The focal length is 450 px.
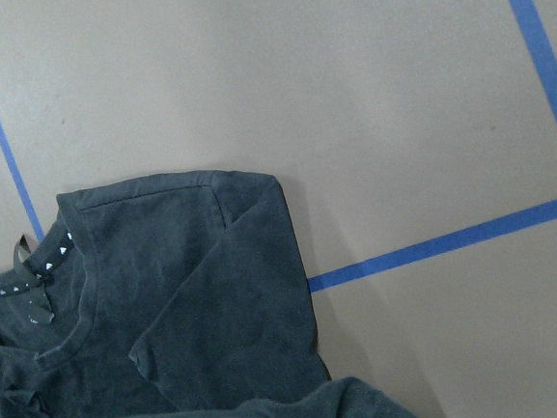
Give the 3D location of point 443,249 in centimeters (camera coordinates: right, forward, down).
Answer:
(9.7, 26.0, 2.4)

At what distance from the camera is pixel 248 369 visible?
1.054 feet

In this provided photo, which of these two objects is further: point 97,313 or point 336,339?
point 97,313

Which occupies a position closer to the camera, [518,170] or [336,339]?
[518,170]

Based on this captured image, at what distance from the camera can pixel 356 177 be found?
27.5 centimetres

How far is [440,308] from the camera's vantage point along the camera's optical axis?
0.870ft

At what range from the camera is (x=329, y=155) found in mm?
280

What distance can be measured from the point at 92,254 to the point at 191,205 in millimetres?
110

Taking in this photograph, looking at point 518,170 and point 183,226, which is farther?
point 183,226

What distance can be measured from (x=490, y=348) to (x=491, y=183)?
0.096m

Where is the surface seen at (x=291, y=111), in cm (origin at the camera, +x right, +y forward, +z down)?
(0.8, 28.6, -6.2)

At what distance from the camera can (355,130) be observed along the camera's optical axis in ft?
0.892

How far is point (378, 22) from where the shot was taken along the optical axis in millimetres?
259

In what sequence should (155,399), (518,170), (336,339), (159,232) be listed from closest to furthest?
(518,170) < (336,339) < (159,232) < (155,399)

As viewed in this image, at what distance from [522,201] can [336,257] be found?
112 mm

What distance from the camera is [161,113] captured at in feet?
1.069

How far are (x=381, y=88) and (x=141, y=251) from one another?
0.708 feet

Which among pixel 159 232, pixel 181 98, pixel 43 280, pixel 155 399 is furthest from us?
pixel 43 280

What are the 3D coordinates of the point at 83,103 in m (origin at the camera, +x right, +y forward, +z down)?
(-0.154, 0.355, -0.083)

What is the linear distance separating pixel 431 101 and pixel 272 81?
100mm

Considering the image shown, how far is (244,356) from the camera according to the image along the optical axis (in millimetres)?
322

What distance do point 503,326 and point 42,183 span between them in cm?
36.7

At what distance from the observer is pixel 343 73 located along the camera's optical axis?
270 millimetres
